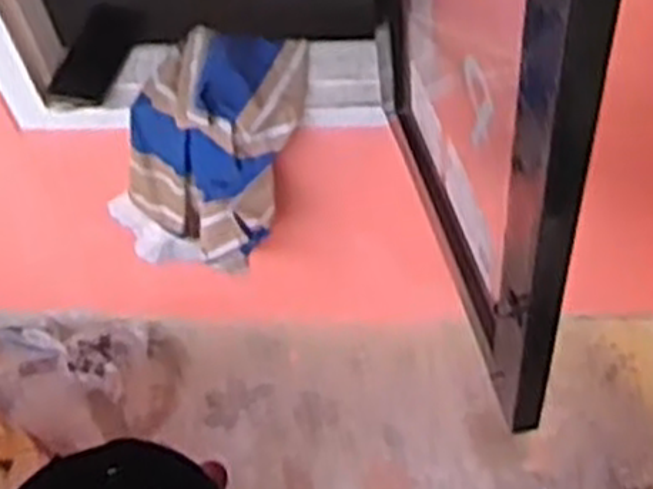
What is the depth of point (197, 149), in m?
1.32
